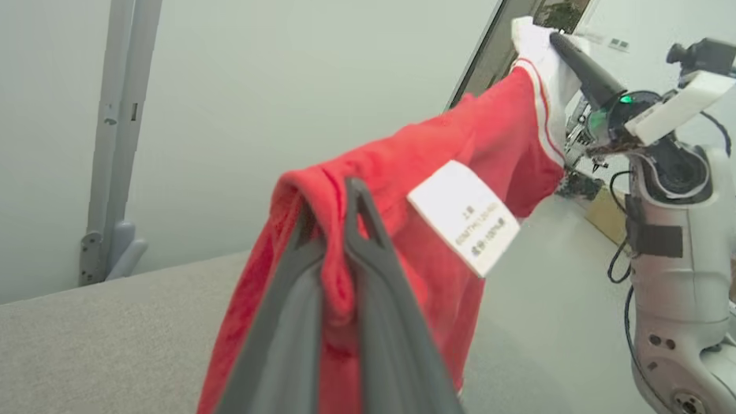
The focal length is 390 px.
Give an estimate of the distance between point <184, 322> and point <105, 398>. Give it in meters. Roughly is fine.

roughly 0.11 m

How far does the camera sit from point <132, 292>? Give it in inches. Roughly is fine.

roughly 17 in

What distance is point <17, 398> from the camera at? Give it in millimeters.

roughly 307 mm

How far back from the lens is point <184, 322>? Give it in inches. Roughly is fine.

roughly 17 in

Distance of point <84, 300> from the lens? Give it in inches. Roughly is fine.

roughly 16 in

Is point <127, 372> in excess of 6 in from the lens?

yes

